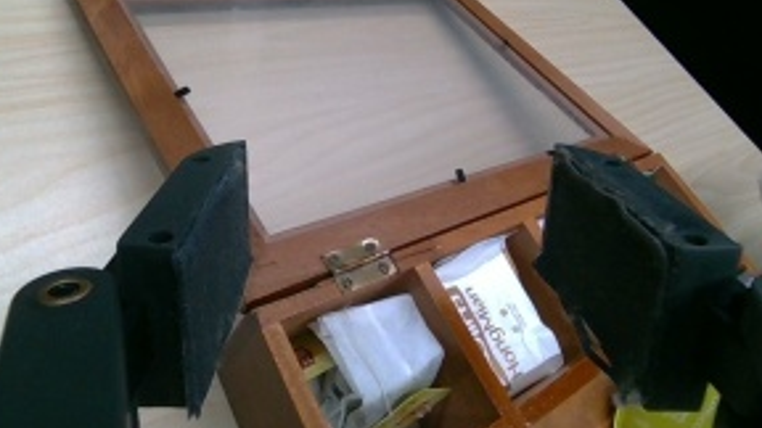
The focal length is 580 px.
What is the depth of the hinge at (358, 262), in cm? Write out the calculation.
True size: about 1.5 cm
Edge pixels: (352, 246), (368, 285)
Apparent size = sqrt((368 - 352)^2 + (285 - 246)^2) = 42 px
Depth = focal length * true size / apparent size = 580 * 1.5 / 42 = 20.7 cm
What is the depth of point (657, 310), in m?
0.072
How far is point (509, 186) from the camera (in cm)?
25.7
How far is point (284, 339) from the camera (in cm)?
16.8
